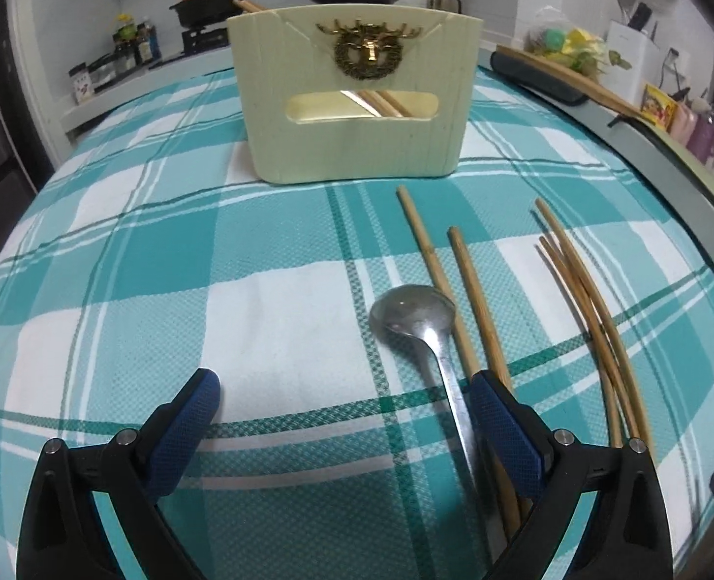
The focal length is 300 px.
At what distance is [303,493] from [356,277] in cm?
10.2

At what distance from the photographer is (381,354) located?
0.127m

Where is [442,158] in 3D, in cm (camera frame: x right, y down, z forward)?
(6.2, -9.4, 19.7)

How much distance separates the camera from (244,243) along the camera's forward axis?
0.545ft

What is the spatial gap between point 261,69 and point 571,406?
9.40 inches

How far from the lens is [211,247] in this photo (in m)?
0.164

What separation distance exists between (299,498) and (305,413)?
0.113ft

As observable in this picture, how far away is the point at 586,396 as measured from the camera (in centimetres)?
11.1

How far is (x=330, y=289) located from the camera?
14.7 centimetres

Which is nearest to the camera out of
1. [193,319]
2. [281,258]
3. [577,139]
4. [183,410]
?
[183,410]

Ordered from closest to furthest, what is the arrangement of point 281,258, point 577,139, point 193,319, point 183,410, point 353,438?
point 183,410, point 353,438, point 193,319, point 281,258, point 577,139

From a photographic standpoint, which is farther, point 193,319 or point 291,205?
point 291,205

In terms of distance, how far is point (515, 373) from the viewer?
121mm

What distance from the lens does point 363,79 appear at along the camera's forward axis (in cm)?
14.5

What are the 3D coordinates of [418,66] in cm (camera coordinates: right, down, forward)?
(3.8, -13.0, 14.0)

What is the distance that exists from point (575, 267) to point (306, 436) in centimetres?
17.7

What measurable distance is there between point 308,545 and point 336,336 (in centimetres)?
8.9

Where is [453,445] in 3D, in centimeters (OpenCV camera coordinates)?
(3.8, 6.0, 10.3)

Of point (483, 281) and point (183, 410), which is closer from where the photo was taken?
point (183, 410)

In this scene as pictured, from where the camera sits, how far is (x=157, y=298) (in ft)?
0.464

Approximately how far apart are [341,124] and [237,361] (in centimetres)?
14.8

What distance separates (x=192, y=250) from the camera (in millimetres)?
163

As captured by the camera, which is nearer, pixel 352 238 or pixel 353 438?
pixel 353 438
